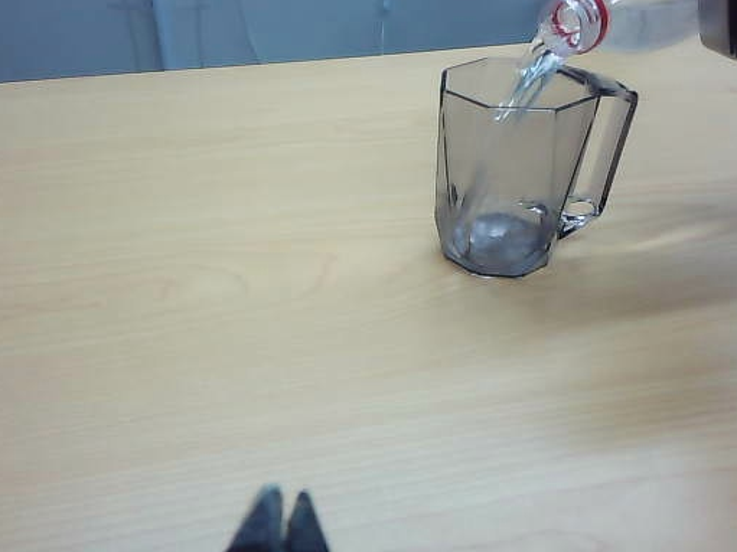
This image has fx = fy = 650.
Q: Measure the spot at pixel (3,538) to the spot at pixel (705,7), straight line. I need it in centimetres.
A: Looks like 35.5cm.
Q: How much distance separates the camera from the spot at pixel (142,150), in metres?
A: Its depth is about 0.507m.
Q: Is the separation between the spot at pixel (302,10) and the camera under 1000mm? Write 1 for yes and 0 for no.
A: 0
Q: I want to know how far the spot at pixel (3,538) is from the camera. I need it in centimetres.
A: Estimated at 23.8cm.
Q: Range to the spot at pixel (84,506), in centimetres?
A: It's 24.9cm away.
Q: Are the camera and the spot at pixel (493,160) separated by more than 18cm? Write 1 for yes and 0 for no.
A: 1
